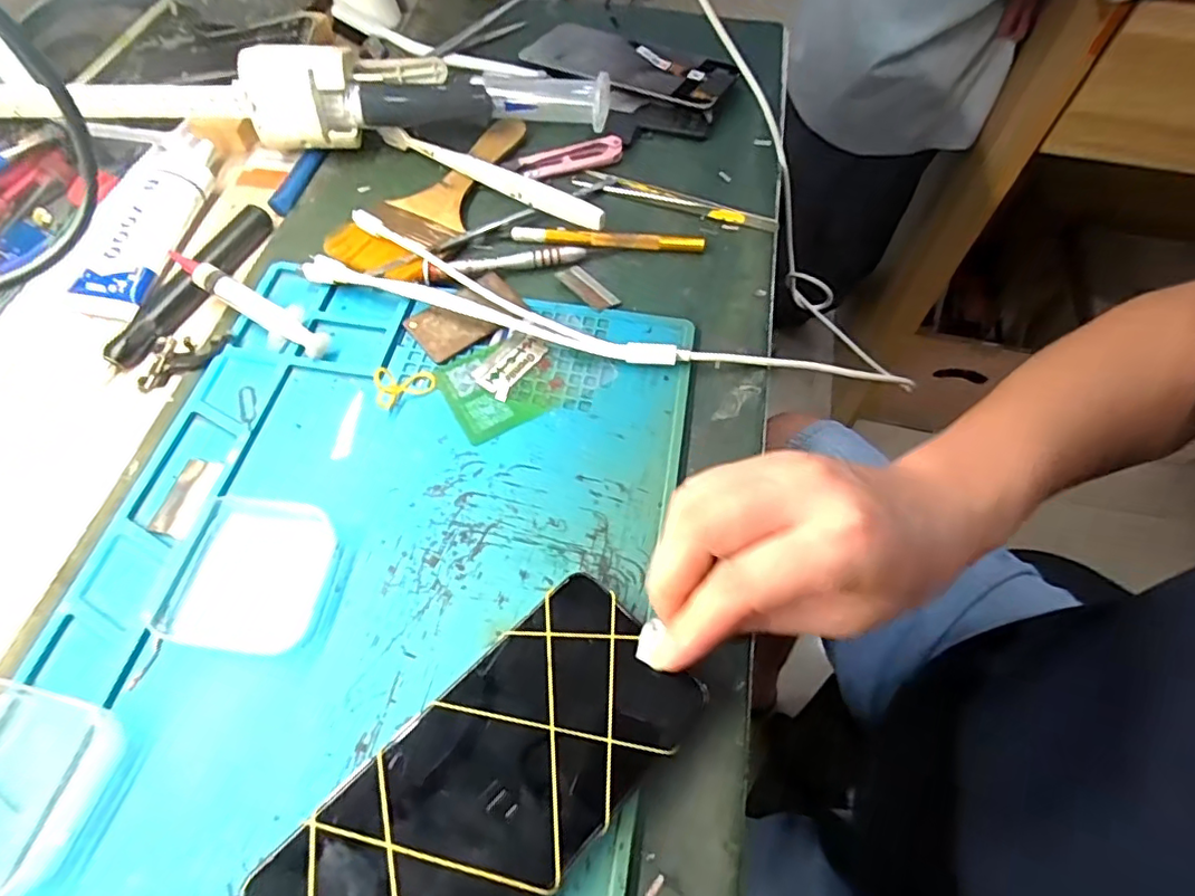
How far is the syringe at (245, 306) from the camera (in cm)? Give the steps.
Edge pixels: (169, 257), (329, 345)
Physical size across the view ≈ 10.0 cm
Size in the image = √((329 − 169)² + (345 − 257)²) = 183 px
Focal length ≈ 620 px
Depth = focal length × physical size ÷ size in the image = 620 × 10.0 ÷ 183 = 33.9 cm
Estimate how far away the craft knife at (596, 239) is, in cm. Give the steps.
Edge pixels: (510, 234), (705, 246)
Physical size across the view ≈ 11.8 cm
Size in the image = √((705 − 510)² + (246 − 234)²) = 195 px
Depth = focal length × physical size ÷ size in the image = 620 × 11.8 ÷ 195 = 37.5 cm
